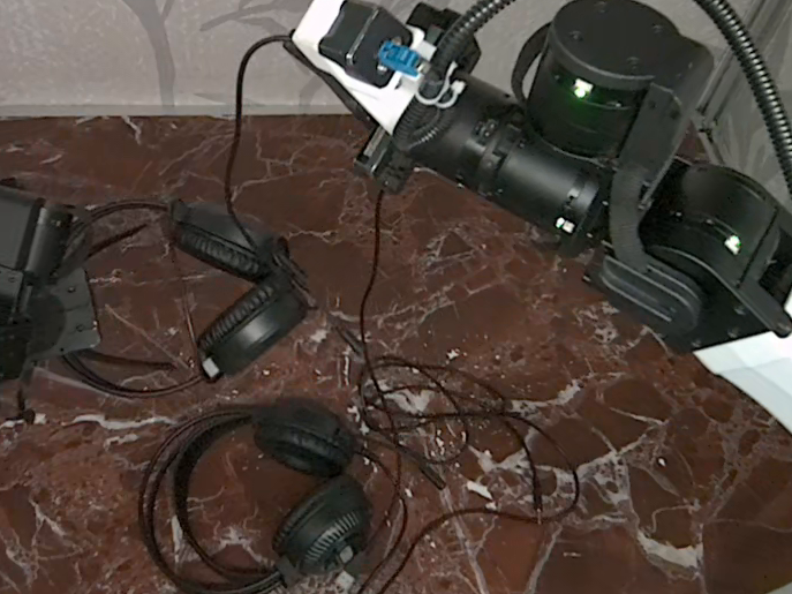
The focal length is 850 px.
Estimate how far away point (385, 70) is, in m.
0.398
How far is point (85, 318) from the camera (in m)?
0.677
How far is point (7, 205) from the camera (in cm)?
55.8
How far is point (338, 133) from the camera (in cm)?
122.2
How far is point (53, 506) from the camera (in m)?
0.876
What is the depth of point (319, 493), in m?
0.795
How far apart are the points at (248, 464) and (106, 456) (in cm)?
15.3
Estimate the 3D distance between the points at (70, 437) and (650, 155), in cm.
72.9
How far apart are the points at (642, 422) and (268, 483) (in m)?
0.416
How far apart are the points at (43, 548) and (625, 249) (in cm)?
68.8
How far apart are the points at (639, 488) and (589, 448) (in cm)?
6.1
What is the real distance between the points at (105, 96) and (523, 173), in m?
0.915
